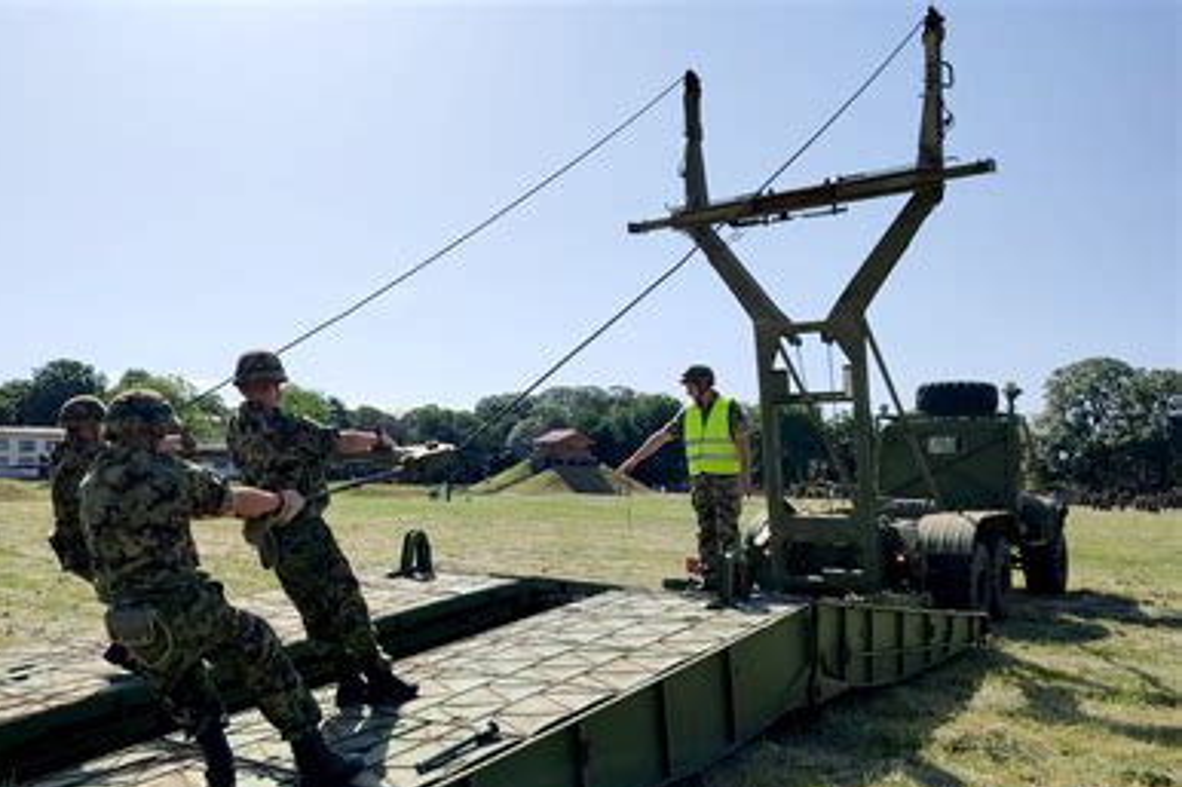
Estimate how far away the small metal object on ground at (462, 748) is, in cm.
422.3
